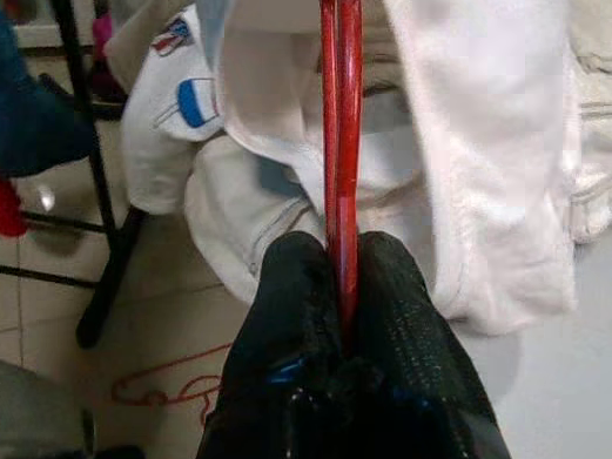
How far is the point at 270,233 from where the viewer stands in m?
0.284

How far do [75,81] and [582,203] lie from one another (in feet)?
2.226

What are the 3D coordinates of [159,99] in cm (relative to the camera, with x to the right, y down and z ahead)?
(-11.1, -9.8, 35.2)

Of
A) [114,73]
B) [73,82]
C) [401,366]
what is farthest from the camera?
[73,82]

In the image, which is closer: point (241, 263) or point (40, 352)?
point (241, 263)

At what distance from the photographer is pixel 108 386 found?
88.5 centimetres

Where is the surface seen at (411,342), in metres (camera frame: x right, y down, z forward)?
(0.014, 0.015, 0.063)

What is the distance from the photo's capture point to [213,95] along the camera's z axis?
329mm

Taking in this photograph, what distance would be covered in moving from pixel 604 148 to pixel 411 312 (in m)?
0.330

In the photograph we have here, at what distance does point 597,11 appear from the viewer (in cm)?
37.5

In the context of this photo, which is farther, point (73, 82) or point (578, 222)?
point (73, 82)

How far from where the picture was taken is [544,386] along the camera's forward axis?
0.269 meters

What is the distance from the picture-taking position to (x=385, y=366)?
6.2 centimetres

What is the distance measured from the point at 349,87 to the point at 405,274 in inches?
1.24

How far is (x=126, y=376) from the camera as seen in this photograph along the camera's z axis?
900mm

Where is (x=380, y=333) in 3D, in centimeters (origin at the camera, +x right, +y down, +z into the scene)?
(1.0, 1.5, 6.6)

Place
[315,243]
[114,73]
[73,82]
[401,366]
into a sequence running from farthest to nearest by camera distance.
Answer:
[73,82], [114,73], [315,243], [401,366]

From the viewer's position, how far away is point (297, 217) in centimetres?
28.4

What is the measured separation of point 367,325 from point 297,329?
0.012 metres

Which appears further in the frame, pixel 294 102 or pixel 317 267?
pixel 294 102

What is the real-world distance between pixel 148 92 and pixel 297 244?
0.330 meters

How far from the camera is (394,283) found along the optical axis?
7.3 centimetres

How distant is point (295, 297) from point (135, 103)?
357 mm
